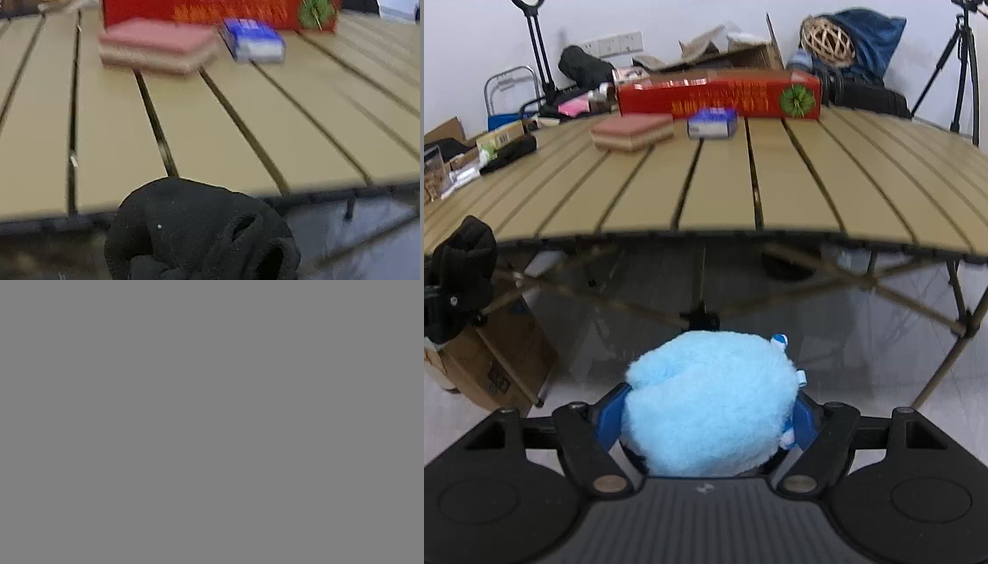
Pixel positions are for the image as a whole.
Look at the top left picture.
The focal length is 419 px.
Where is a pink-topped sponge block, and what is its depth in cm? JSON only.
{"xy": [158, 47], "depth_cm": 36.1}
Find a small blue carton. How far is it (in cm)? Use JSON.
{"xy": [253, 40], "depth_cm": 40.6}
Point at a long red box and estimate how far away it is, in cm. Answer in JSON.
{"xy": [217, 0], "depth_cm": 48.7}
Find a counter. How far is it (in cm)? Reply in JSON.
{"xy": [188, 110], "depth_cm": 31.8}
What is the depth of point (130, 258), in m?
0.144
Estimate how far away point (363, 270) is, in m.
0.845
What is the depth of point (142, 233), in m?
0.143
